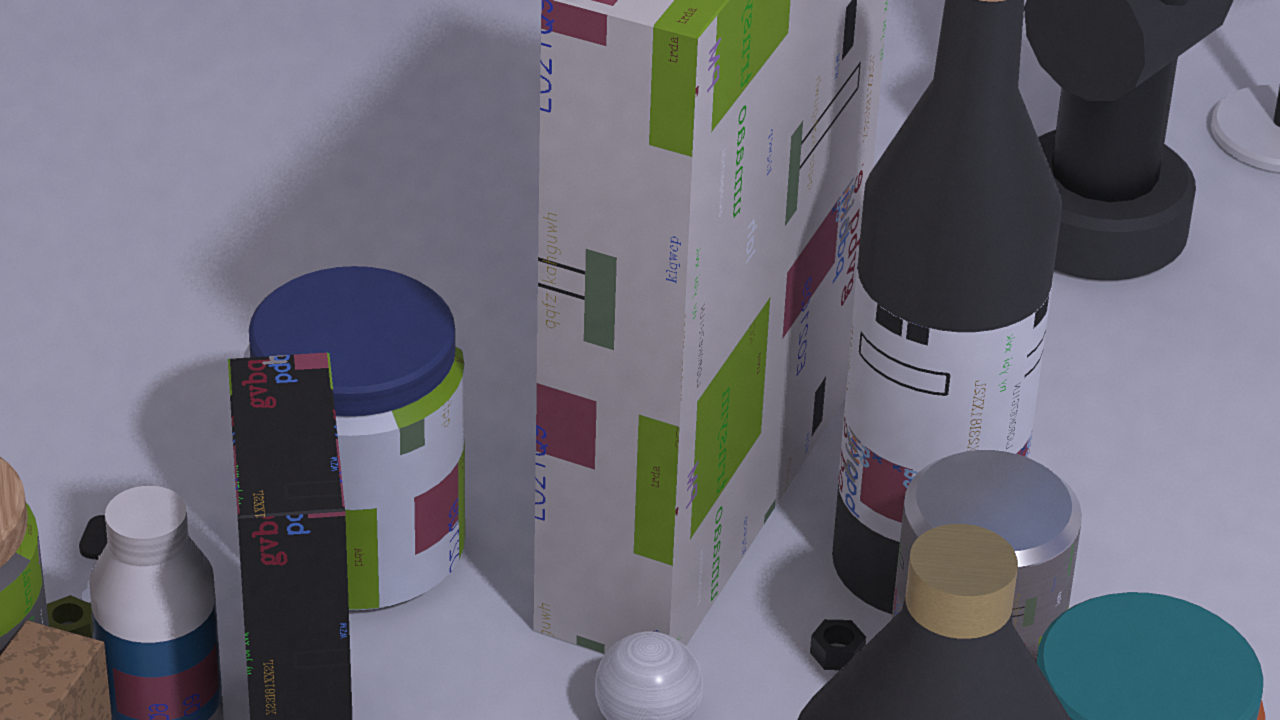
Operator: How far is the ball at x=648, y=679 to the nut at x=836, y=636?
a) 0.1 m b) 0.2 m
Robot: a
Operator: Looking at this photo, what's the depth of the point at x=226, y=224?
a) 3.3 m b) 1.5 m c) 7.0 m
Robot: b
Operator: Find the distance between the ball at x=648, y=679 and the camera.
a) 2.2 m b) 1.3 m c) 6.6 m d) 3.8 m
Robot: b
Operator: Give the range difference of the point at x=1165, y=164 relative to the jar at x=384, y=418. A rough figure will do.
Robot: 0.3 m
Operator: How far back from the lens is the bottle at x=156, y=611?
a) 2.3 m b) 4.5 m c) 1.2 m d) 0.6 m
Robot: c
Operator: Less than 0.6 m from the camera: is that where the nut at x=836, y=636 is?
a) No b) Yes
Robot: a
